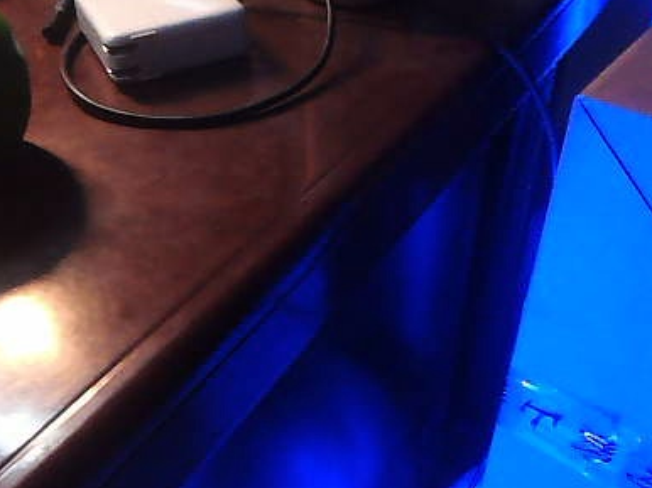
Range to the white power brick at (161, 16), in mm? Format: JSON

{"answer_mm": 404}

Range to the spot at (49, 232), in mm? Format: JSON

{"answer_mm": 302}

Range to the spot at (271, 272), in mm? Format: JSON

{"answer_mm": 290}

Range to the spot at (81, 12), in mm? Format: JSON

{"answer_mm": 422}

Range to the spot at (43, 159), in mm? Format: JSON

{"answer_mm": 346}

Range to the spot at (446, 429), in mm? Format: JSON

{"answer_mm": 1011}

